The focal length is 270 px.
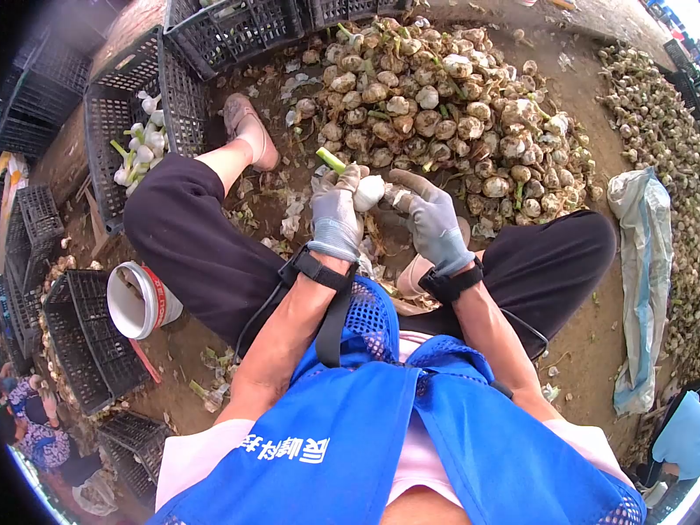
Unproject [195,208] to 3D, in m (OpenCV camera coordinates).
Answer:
(-0.195, -0.066, 0.295)

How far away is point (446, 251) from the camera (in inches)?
12.36

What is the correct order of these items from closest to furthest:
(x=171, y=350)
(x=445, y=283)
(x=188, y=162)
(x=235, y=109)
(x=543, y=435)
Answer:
(x=543, y=435)
(x=445, y=283)
(x=188, y=162)
(x=235, y=109)
(x=171, y=350)

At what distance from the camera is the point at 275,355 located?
29.6cm

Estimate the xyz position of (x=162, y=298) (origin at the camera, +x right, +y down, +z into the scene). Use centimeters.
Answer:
(-49.7, 9.4, 58.4)

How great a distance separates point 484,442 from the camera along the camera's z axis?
0.132 metres

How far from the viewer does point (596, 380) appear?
61.1 centimetres

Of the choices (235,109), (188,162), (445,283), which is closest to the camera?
(445,283)

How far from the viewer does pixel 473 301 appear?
310 millimetres

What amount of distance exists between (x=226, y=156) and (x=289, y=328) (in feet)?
1.149

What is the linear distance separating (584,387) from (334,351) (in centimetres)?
97.7

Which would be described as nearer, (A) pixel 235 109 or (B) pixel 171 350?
(A) pixel 235 109

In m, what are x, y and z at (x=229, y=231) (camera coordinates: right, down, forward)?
(-0.159, -0.040, 0.330)

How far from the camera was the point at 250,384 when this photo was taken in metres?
0.282

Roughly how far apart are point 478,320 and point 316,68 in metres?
0.734

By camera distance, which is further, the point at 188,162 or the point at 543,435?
the point at 188,162

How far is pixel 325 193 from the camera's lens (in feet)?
1.113

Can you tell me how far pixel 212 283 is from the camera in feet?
0.983

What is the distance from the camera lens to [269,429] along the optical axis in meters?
0.182

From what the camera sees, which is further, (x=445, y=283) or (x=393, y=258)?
(x=393, y=258)

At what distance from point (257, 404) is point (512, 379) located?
305mm

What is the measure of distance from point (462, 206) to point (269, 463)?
2.171ft

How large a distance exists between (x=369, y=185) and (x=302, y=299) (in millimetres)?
173
